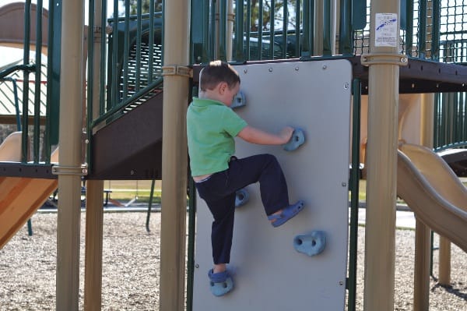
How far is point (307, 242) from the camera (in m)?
3.25
